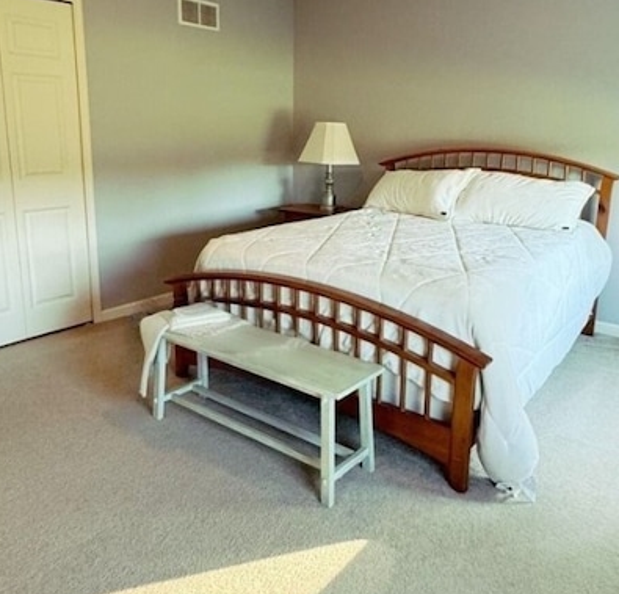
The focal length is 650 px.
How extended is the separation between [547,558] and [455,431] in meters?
0.56

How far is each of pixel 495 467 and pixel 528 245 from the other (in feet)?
4.94

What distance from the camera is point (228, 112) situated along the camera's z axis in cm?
526

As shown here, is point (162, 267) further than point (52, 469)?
Yes

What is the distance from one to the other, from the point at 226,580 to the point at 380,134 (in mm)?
4082

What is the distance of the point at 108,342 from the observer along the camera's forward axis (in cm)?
414

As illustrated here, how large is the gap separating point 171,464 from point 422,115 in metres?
3.45

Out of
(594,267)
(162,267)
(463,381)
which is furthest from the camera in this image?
(162,267)

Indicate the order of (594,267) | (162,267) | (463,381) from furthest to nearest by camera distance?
(162,267) > (594,267) > (463,381)

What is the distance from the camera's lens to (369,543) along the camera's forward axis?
2.16m

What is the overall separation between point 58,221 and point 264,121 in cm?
206

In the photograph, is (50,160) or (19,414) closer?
(19,414)

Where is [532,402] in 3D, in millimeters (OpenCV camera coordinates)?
(1144, 543, 3301)

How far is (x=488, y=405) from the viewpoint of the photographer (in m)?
2.37

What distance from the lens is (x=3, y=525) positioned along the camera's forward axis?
88.0 inches

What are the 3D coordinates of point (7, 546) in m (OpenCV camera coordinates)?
(-1.01, 0.84, 2.12)

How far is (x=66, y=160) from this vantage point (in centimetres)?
423

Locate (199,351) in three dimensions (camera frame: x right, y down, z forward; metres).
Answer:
(-0.48, 0.25, 2.87)

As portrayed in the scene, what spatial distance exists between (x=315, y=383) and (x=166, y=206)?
9.49ft

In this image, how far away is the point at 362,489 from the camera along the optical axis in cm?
248

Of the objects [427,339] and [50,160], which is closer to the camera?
[427,339]

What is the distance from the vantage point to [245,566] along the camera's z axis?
6.67ft

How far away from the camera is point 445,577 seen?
78.0 inches
